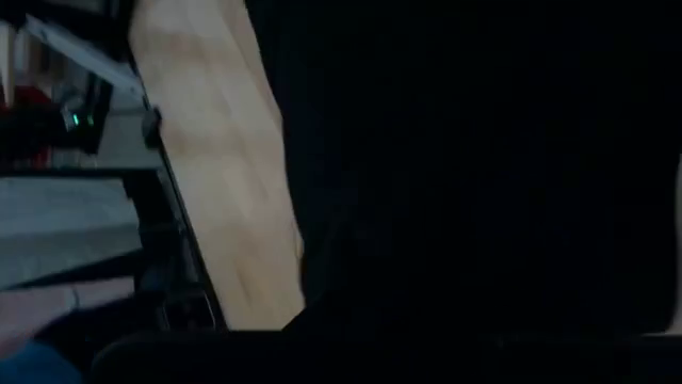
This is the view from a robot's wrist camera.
Q1. Let me know the depth of point 328,129. I need it in cm. Reply in plain English.
A1. It's about 20.5 centimetres away.

Q2. quick check: point 354,20 or point 233,242 closer to cam? Reply in plain English.
A2. Point 354,20, it seems.

Q3. Distance of point 240,254 from the lens in cm? Reply in plain English.
A3. About 33.3 centimetres from the camera.

